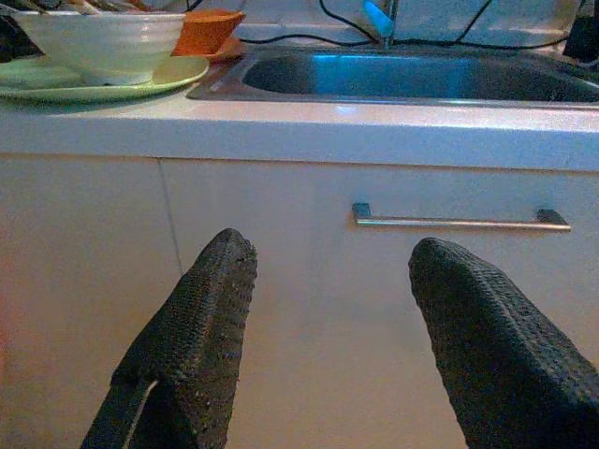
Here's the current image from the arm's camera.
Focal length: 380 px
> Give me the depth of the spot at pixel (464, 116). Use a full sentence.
The spot at pixel (464, 116) has a depth from the camera of 34.4 centimetres.
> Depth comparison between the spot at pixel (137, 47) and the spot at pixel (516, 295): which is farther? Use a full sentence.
As for the spot at pixel (137, 47) and the spot at pixel (516, 295), the farther away is the spot at pixel (137, 47).
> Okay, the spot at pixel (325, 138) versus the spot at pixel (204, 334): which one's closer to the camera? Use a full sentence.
Of the spot at pixel (325, 138) and the spot at pixel (204, 334), the lower depth value goes to the spot at pixel (204, 334).
